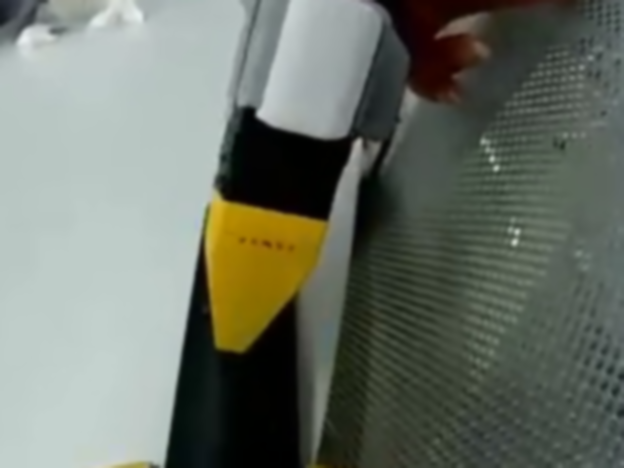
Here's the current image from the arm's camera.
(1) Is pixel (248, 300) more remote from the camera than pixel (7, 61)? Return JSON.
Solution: {"estimate": false}
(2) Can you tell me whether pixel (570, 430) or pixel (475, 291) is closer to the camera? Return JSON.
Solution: {"estimate": "pixel (570, 430)"}
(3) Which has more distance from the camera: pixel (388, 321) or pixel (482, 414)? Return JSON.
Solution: {"estimate": "pixel (388, 321)"}
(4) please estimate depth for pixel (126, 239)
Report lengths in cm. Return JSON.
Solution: {"estimate_cm": 19.9}
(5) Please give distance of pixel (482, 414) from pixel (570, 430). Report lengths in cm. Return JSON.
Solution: {"estimate_cm": 3.3}
